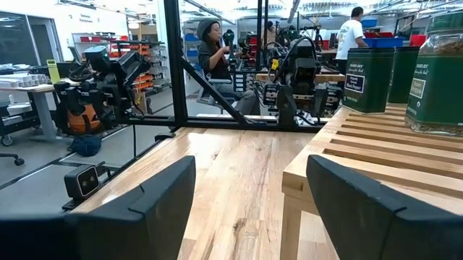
Need to know how long the green jar at (370, 61) is before moving on.
a) 8 cm
b) 16 cm
=> a) 8 cm
How broad is the green jar at (370, 61)?
a) 5 cm
b) 3 cm
c) 8 cm
d) 13 cm
=> a) 5 cm
How far is the green jar at (370, 61) from me, looking through this camera?
a) 28 cm
b) 13 cm
c) 19 cm
=> a) 28 cm
Length of the straight line joining the green lid at (444, 22) and the green jar at (370, 61)?
a) 16 cm
b) 8 cm
c) 32 cm
=> b) 8 cm
Work out how far the green lid at (444, 22) is from the camera's viewpoint.
a) 20 cm
b) 33 cm
=> a) 20 cm
